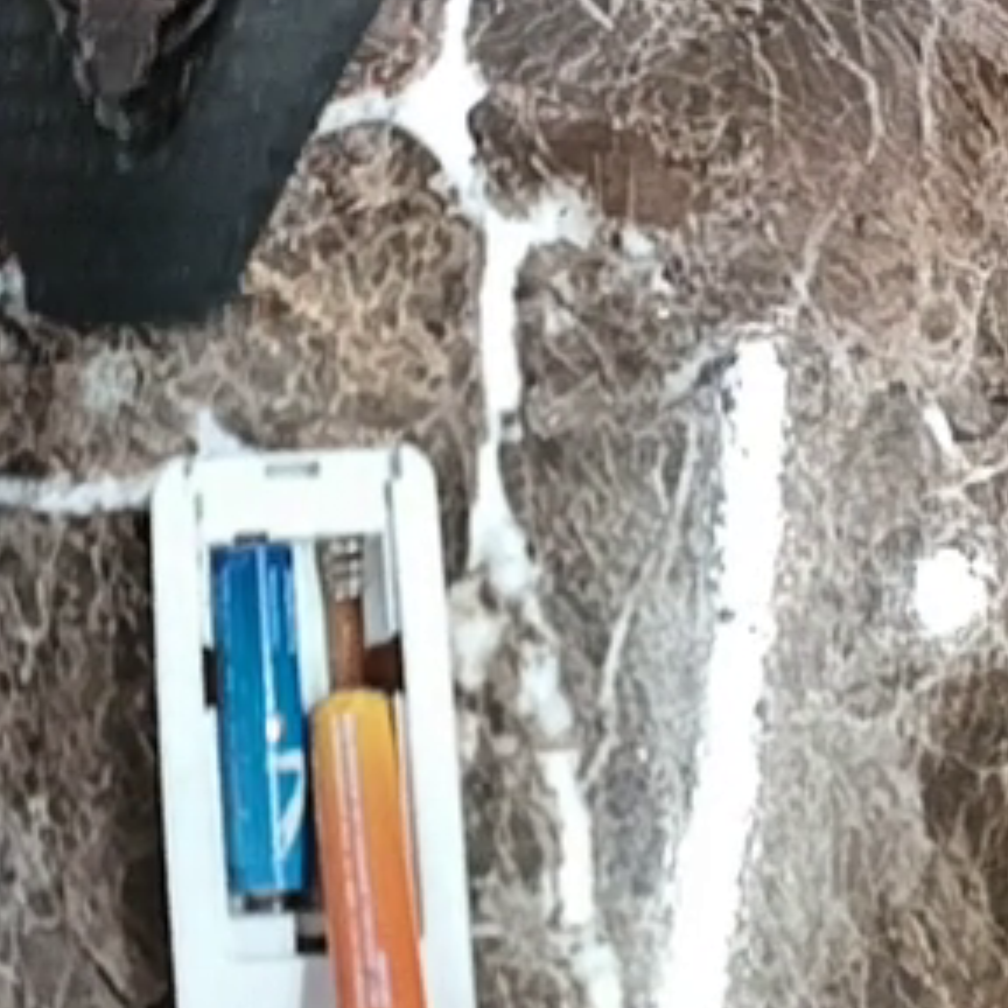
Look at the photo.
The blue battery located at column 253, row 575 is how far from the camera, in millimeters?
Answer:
About 145 mm.
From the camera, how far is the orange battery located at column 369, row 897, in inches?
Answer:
About 5.1 in.
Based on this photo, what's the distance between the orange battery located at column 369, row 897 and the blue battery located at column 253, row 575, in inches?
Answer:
About 1.6 in.
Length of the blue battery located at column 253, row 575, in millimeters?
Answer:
About 43 mm.
